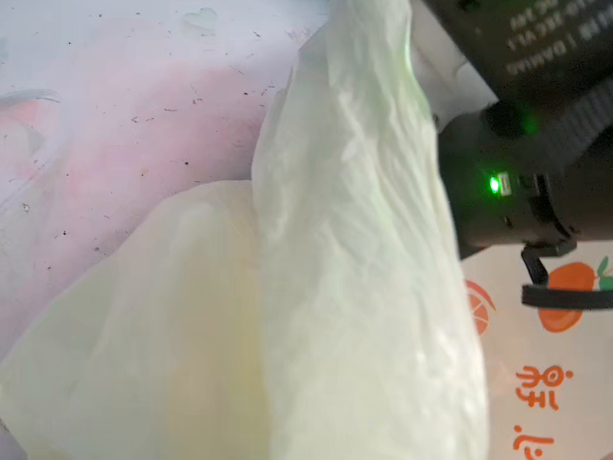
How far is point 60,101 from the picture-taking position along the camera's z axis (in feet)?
1.26

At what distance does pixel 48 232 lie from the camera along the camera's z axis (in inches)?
12.68

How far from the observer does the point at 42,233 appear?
32.1 cm

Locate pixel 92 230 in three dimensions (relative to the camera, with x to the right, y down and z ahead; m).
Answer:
(-0.154, 0.002, 0.326)

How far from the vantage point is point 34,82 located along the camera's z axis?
39.3 centimetres

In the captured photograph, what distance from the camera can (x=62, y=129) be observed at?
0.37 m

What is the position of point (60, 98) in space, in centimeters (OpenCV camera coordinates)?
(-20.3, -10.1, 38.6)

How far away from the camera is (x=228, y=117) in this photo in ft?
1.29

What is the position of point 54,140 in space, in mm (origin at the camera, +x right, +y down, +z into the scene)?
(-198, -65, 363)

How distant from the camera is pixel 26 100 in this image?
15.05 inches

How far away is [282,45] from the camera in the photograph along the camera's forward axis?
451mm

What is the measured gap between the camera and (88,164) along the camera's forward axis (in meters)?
0.35
